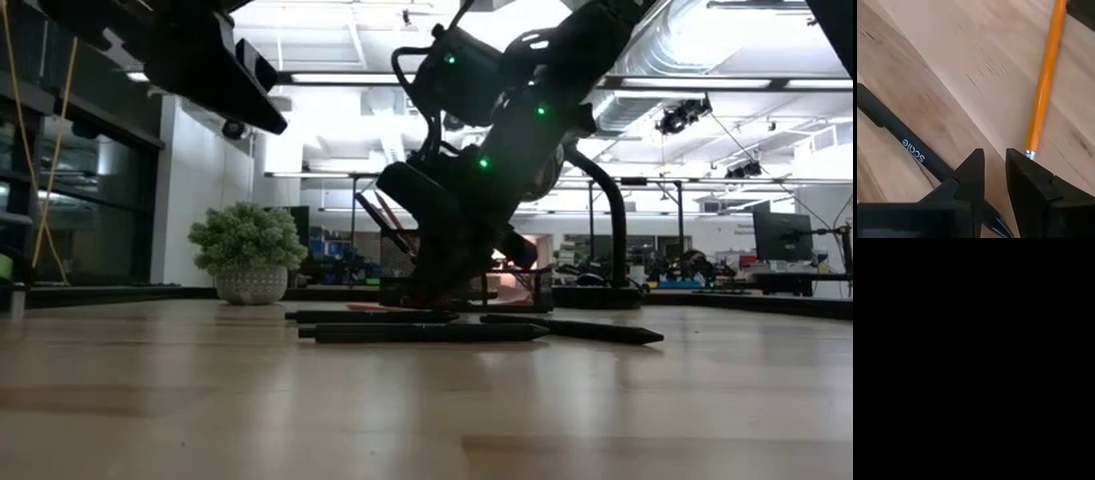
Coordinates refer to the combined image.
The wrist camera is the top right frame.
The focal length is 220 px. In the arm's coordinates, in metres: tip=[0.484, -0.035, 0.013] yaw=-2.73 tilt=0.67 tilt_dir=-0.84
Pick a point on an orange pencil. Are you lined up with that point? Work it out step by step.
Orange pencil: pixel (1046, 73)
Spot straight below the gripper: (1002, 158)
Gap right in the image ≈ 0.027 m
Gap up in the image ≈ 0.047 m
Image right, in the arm's axes = (cos(yaw), sin(yaw)) = (cos(-2.73), sin(-2.73)) = (-0.916, -0.400)
Image up, in the arm's axes = (-sin(yaw), cos(yaw)) = (0.400, -0.916)
Move = gap right × image right + gap up × image up = 0.027 × (-0.916, -0.400) + 0.047 × (0.400, -0.916) = (-0.006, -0.054) m
Goal = tip + move = (0.484, -0.035) + (-0.006, -0.054) = (0.478, -0.089) m
Distance to move = √((-0.006)² + (-0.054)²) = 0.054 m
Lined up (within 0.02 m)? 0.054 ≥ 0.02, so no
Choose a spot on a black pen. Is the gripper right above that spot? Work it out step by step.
Black pen: pixel (908, 141)
Spot straight below the gripper: (1002, 158)
Gap right in the image ≈ -0.054 m
Gap up in the image ≈ 0.011 m
Image right, in the arm's axes = (cos(yaw), sin(yaw)) = (cos(-2.73), sin(-2.73)) = (-0.916, -0.400)
Image up, in the arm's axes = (-sin(yaw), cos(yaw)) = (0.400, -0.916)
Move = gap right × image right + gap up × image up = -0.054 × (-0.916, -0.400) + 0.011 × (0.400, -0.916) = (0.054, 0.012) m
Goal = tip + move = (0.484, -0.035) + (0.054, 0.012) = (0.538, -0.023) m
Distance to move = √(0.054² + 0.012²) = 0.055 m
Lined up (within 0.02 m)? 0.055 ≥ 0.02, so no
